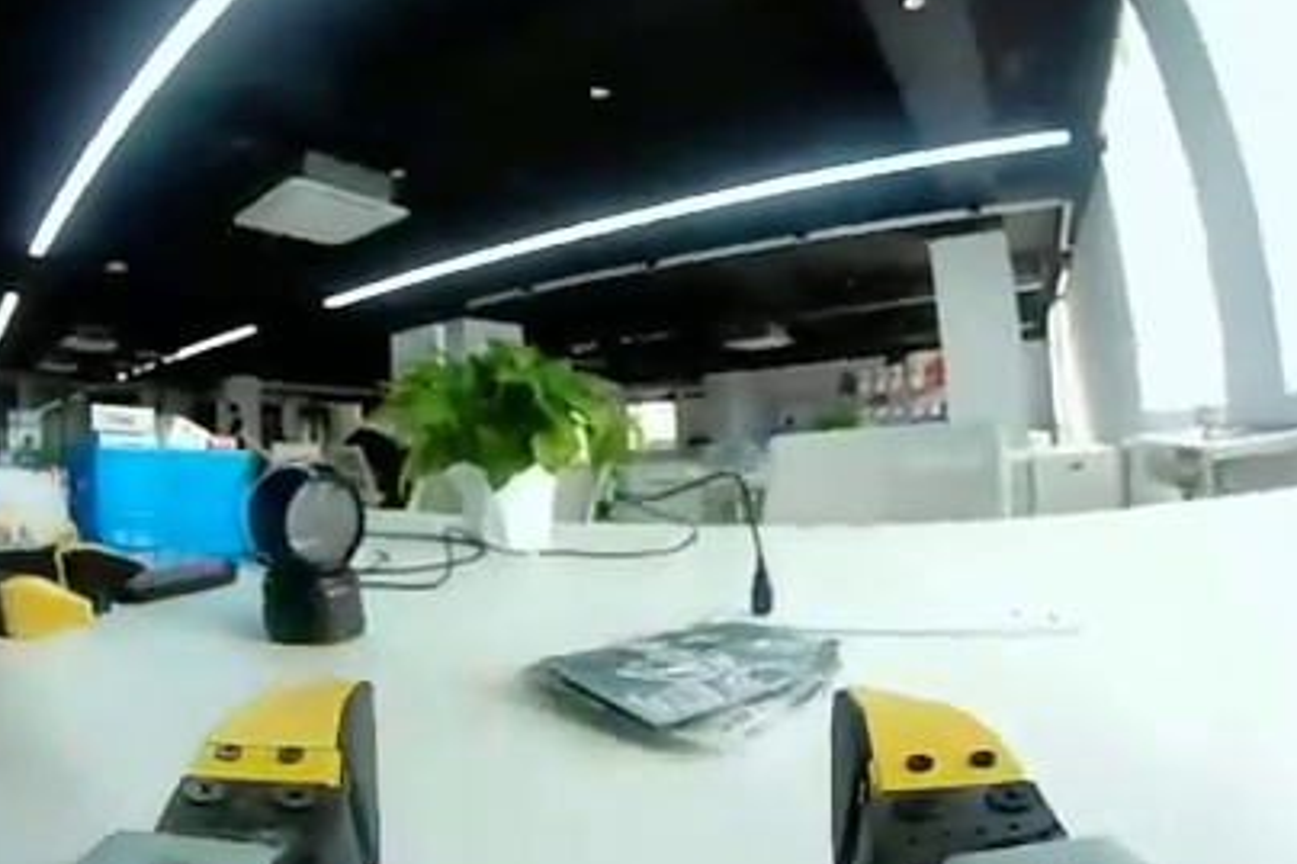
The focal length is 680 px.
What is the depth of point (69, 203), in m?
3.216
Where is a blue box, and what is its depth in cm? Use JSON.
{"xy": [174, 505], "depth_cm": 63.6}
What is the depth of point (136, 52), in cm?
235.4
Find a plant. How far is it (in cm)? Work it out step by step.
Location: (508, 409)
Opposite edges: (404, 433), (616, 393)
Apparent size = sqrt((616 - 404)**2 + (433 - 393)**2) = 216 px
Physical size ~ 31.5 cm
Depth = focal length * physical size / apparent size = 680 * 31.5 / 216 = 99.2 cm
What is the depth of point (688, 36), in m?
2.793
